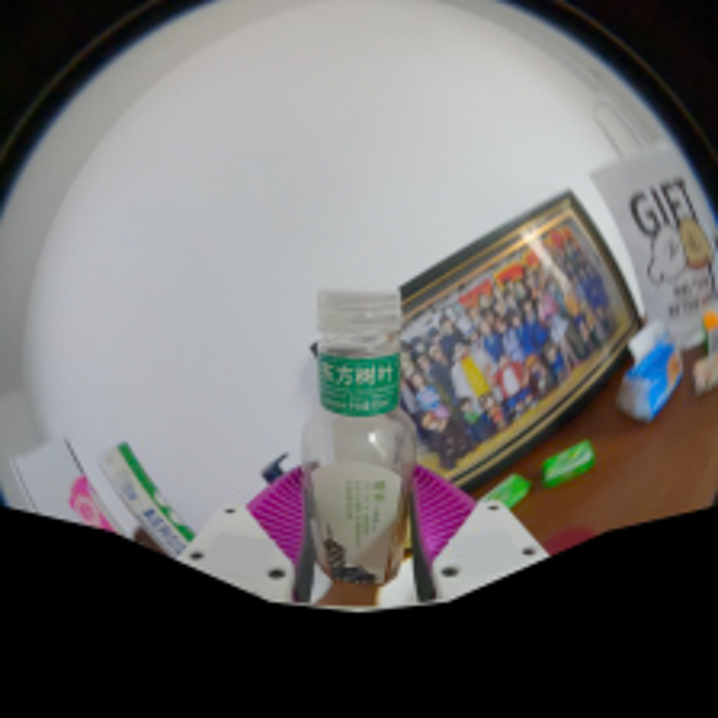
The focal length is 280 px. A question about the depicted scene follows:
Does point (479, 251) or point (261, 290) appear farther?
point (261, 290)

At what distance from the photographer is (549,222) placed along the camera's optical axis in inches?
14.81

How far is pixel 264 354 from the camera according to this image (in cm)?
49.0

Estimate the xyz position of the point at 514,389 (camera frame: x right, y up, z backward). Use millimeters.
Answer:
(244, -51, -396)

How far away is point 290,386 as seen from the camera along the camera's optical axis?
0.496m

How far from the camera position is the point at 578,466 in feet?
0.871

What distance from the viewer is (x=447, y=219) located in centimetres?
44.2

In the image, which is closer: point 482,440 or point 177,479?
point 482,440

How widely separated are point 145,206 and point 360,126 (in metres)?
0.546

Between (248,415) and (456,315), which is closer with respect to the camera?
(456,315)

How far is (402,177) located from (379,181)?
0.043 m

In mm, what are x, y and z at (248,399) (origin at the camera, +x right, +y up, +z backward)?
(-215, -80, -503)

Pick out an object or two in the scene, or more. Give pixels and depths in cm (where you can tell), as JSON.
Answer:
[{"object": "framed group photograph", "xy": [514, 347], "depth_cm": 39.6}, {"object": "green-and-white label", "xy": [360, 395], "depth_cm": 9.7}, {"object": "clear plastic water bottle", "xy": [360, 450]}, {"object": "brown tabletop", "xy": [658, 498]}]

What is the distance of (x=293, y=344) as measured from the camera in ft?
1.592

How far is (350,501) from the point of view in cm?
9.7

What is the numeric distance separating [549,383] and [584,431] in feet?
0.352

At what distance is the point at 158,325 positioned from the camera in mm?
490

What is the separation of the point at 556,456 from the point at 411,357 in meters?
0.275
